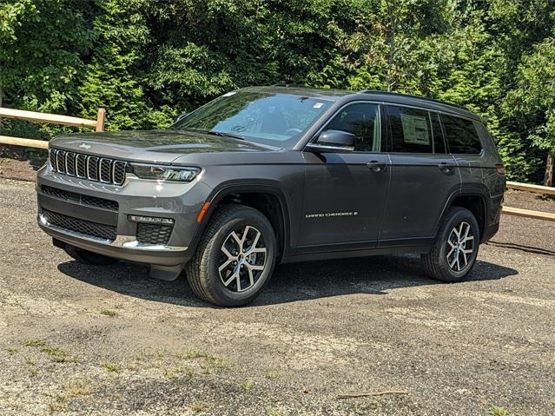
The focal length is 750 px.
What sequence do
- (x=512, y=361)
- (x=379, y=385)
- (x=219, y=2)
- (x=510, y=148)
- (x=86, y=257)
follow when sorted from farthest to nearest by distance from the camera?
(x=510, y=148), (x=219, y=2), (x=86, y=257), (x=512, y=361), (x=379, y=385)

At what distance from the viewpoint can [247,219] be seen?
232 inches

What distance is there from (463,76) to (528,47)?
2036 millimetres

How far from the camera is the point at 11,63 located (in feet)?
48.3

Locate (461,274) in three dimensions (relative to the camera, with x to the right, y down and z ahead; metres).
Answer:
(2.01, 0.72, 8.23)

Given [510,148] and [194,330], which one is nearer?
[194,330]

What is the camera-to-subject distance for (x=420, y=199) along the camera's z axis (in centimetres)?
749

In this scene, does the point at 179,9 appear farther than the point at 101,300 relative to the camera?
Yes

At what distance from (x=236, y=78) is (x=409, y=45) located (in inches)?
163

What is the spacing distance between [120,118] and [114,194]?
36.5 ft

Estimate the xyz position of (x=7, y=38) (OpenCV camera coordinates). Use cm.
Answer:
(-498, -313, 1392)

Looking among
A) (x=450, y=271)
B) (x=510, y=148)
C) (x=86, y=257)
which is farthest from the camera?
(x=510, y=148)

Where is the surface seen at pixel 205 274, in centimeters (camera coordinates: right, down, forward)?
(-55, 50, 573)

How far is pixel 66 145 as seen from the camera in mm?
6079

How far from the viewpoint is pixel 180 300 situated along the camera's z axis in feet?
19.9

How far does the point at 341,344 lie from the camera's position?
5.33 metres

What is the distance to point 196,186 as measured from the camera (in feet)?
18.3

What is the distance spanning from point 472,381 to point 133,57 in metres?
13.0

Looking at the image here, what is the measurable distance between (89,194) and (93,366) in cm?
174

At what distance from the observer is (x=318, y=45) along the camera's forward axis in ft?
61.8

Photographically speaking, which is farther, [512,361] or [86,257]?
[86,257]

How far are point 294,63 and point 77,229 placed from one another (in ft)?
42.4

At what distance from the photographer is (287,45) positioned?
1834 cm
